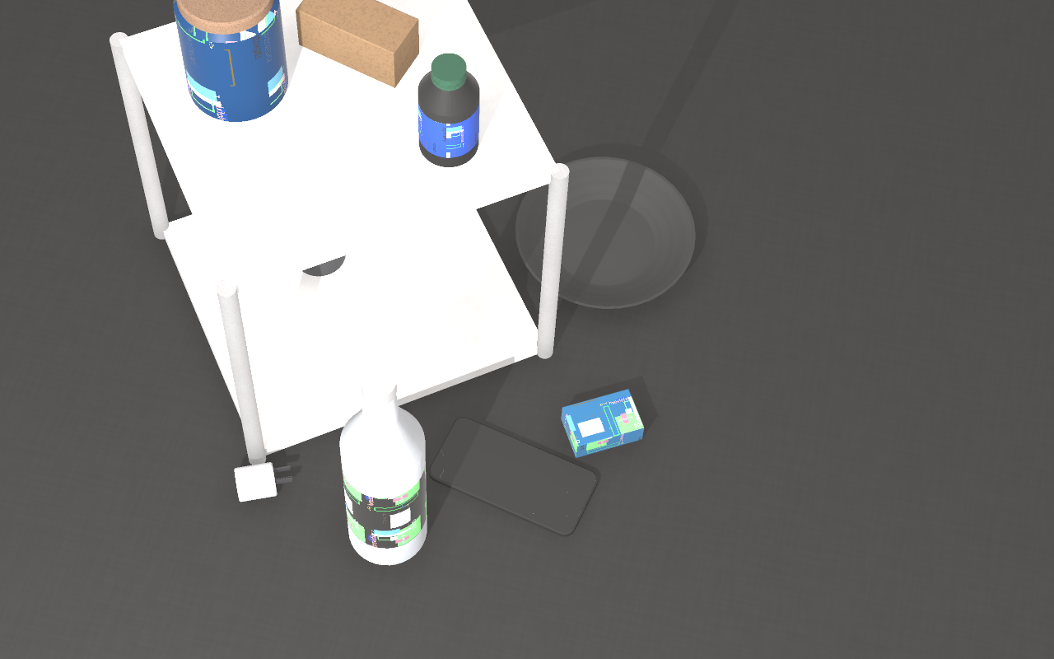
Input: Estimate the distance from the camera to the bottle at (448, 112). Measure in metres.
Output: 1.73 m.
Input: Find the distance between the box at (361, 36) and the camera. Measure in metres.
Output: 1.81 m.
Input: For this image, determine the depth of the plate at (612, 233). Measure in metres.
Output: 2.15 m.
